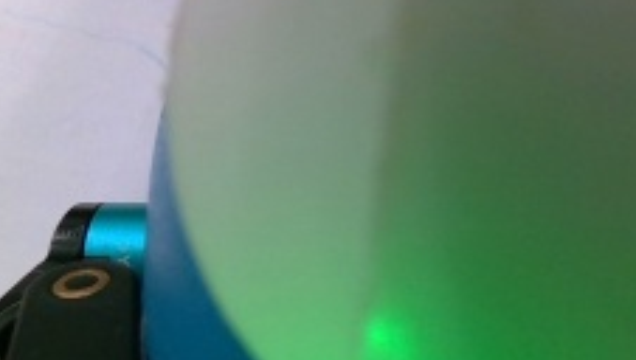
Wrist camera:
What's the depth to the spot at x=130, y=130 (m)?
About 0.268 metres.

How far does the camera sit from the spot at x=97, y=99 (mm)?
Maybe 273 millimetres.

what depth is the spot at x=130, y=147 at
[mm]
That's 266 millimetres.

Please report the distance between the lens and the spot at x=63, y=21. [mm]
Roughly 284 millimetres from the viewpoint.

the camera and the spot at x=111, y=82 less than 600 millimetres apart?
Yes.

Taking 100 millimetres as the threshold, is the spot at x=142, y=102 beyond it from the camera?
Yes.

